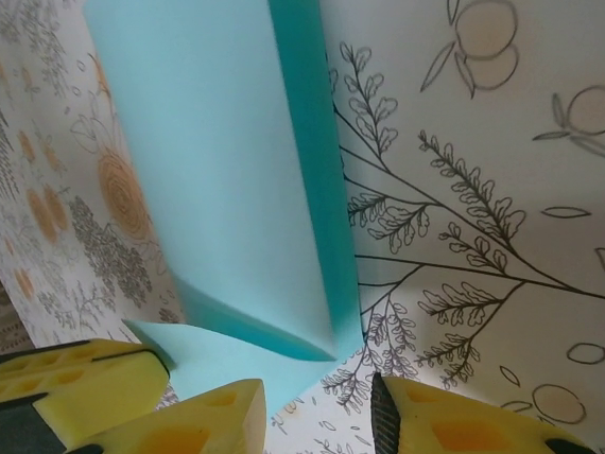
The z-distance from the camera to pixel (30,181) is 10.9 in.
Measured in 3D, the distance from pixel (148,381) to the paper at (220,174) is 3.3 in.
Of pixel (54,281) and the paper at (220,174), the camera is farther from pixel (54,281).
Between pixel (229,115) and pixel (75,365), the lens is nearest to pixel (229,115).
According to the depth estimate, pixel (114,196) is 7.5 in from the camera.
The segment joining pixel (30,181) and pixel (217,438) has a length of 10.9 in.
